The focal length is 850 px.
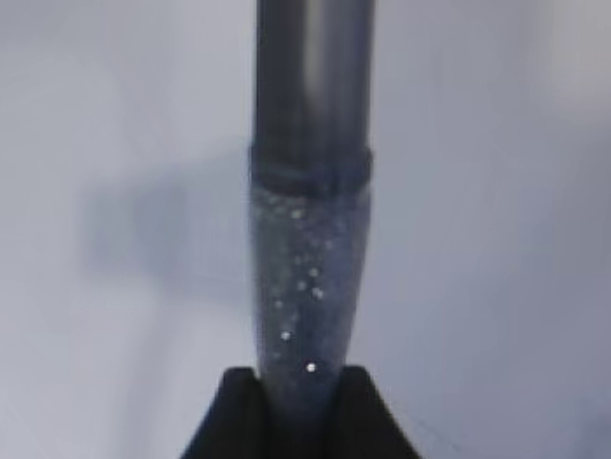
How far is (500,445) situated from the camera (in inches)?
8.78

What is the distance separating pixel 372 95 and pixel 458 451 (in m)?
0.095

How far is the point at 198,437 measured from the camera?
0.097 metres

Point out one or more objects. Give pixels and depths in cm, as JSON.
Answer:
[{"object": "colored glue", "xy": [311, 124], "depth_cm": 8.9}]

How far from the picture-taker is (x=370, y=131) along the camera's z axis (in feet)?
0.735

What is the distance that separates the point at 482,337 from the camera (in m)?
0.224

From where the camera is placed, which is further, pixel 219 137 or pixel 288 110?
pixel 219 137

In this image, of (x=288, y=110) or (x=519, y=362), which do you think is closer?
(x=288, y=110)

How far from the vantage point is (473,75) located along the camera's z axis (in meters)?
0.226

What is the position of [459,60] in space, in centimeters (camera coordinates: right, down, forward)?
(4.1, -4.5, 22.5)

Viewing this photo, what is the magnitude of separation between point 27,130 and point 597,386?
0.162 metres

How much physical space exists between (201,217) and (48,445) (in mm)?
70

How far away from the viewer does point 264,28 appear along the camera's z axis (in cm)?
8.7

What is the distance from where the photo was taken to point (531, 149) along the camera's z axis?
0.226 metres

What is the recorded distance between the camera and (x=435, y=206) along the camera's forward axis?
22.4 cm

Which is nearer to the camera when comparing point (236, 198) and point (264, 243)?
point (264, 243)

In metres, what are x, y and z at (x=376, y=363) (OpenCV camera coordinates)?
(0.018, 0.035, 0.223)

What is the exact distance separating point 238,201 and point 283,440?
12.1 centimetres
